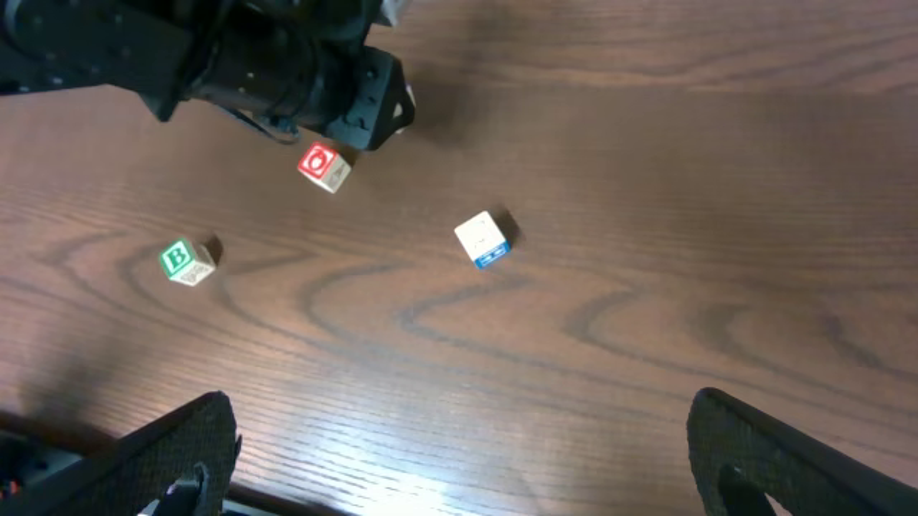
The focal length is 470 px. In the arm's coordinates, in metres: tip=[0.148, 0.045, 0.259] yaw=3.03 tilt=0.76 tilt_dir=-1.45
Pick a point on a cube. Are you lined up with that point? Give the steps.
Cube: pixel (482, 241)
Going straight down, the gripper lands at: (534, 408)
Offset right in the image ≈ -0.032 m
Offset up in the image ≈ 0.123 m
Image right, in the arm's axes = (cos(yaw), sin(yaw)) = (cos(3.03), sin(3.03)) = (-0.994, 0.111)
Image up, in the arm's axes = (-sin(yaw), cos(yaw)) = (-0.111, -0.994)
Move = offset right × image right + offset up × image up = -0.032 × (-0.994, 0.111) + 0.123 × (-0.111, -0.994) = (0.018, -0.126) m
Target = tip + move = (0.148, 0.045) + (0.018, -0.126) = (0.166, -0.081) m
Length of the move = √(0.018² + (-0.126)²) = 0.127 m
Lined up (within 0.02 m)? 0.127 ≥ 0.02, so no
